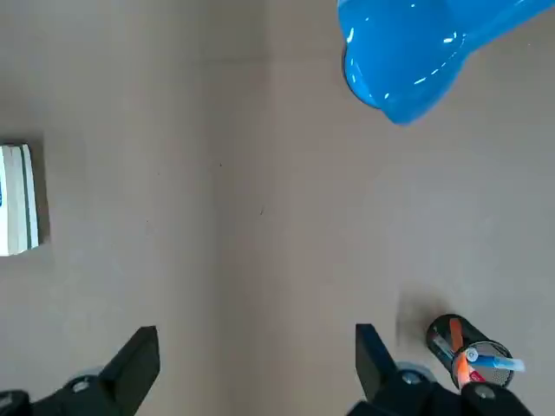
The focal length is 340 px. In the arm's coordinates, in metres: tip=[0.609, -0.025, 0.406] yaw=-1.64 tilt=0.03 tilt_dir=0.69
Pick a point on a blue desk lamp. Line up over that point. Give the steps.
Blue desk lamp: at (408, 48)
Going straight down, the gripper lands at: (279, 219)
Error right in the picture ≈ 0.094 m
Error up in the picture ≈ 0.155 m
Picture right, in the arm's axes = (cos(yaw), sin(yaw)) = (cos(-1.64), sin(-1.64)) = (-0.069, -0.998)
Picture up, in the arm's axes = (-sin(yaw), cos(yaw)) = (0.998, -0.069)
Move = error right × picture right + error up × picture up = 0.094 × (-0.069, -0.998) + 0.155 × (0.998, -0.069) = (0.148, -0.105) m
Goal = tip + move = (0.609, -0.025) + (0.148, -0.105) = (0.757, -0.130) m
Distance to move = √(0.148² + (-0.105)²) = 0.181 m
Lined up already (within 0.02 m)? 0.181 ≥ 0.02, so no
